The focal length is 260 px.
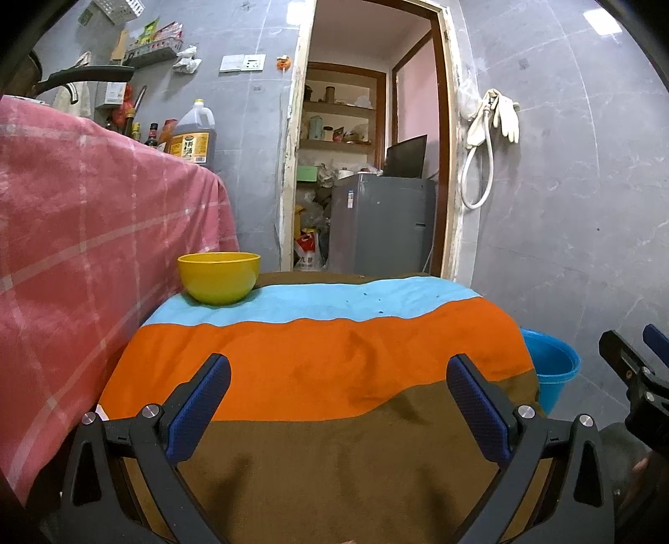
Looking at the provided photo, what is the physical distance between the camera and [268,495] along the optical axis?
0.104 meters

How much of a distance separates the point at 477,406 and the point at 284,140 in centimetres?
93.2

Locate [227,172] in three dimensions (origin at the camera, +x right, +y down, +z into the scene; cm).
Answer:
(-37.8, -38.2, 77.8)

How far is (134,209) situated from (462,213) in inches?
44.44

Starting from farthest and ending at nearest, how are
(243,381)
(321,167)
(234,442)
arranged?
1. (321,167)
2. (243,381)
3. (234,442)

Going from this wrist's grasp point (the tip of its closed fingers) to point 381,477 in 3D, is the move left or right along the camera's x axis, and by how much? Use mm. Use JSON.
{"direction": "right", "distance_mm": 27}

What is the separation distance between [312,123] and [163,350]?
2226 millimetres

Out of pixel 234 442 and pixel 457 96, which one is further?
pixel 457 96

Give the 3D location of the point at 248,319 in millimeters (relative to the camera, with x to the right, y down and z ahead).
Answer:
(-106, 45, 299)

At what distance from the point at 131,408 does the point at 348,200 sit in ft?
4.442

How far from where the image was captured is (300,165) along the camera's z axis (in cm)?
199.0

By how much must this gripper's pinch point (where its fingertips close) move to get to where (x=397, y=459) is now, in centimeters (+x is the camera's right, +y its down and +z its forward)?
(3.9, 7.6, 0.0)

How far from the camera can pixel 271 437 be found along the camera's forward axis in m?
0.146

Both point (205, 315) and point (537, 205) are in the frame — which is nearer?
point (205, 315)

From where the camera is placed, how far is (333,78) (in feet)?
5.944

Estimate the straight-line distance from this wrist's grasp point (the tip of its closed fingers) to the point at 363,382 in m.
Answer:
0.093

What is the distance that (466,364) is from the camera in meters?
0.097

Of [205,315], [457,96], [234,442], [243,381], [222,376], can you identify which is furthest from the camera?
[457,96]

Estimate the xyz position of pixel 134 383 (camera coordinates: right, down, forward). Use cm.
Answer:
(-18.4, 9.2, 16.6)

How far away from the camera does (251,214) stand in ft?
2.754

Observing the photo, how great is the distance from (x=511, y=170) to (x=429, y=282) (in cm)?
75.6

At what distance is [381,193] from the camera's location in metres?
1.277

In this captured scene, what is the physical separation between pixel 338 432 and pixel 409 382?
0.072 meters

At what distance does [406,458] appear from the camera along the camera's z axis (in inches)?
5.12

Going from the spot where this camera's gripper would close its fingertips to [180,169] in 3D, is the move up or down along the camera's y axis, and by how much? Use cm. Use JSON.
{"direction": "up", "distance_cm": 24.5}

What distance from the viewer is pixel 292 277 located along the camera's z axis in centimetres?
48.8
